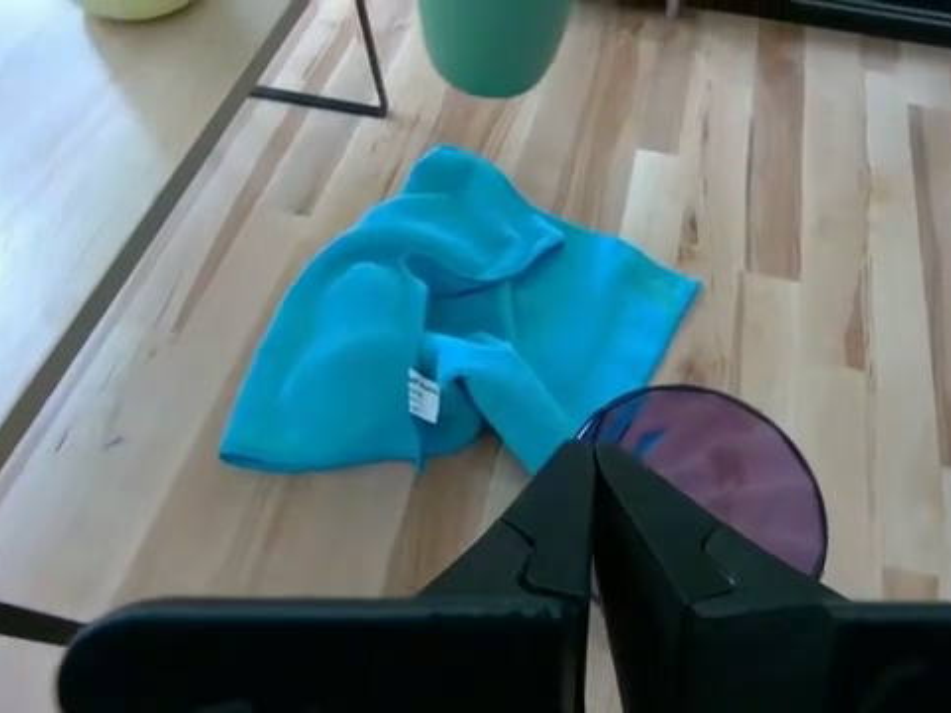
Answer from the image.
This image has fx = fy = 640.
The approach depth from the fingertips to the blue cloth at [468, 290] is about 306 mm.
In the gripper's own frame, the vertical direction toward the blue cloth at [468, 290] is down.
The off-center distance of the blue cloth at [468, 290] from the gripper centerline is 58 mm left.
